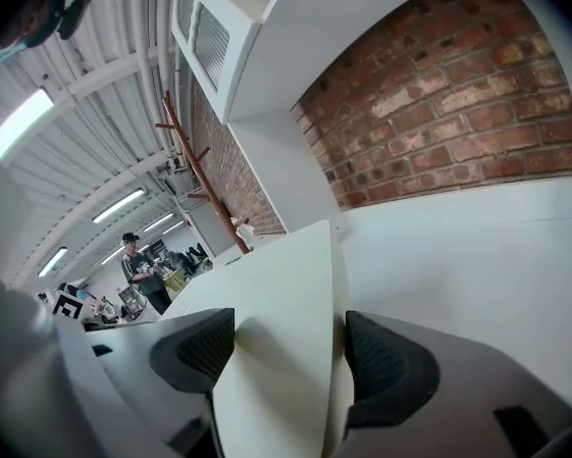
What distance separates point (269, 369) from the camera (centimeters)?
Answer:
6.3 centimeters
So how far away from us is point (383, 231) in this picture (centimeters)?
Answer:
43.1 centimeters
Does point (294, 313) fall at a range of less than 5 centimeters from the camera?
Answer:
no
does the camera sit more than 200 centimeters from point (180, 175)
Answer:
yes
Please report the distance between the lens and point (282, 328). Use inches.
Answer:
3.2 inches
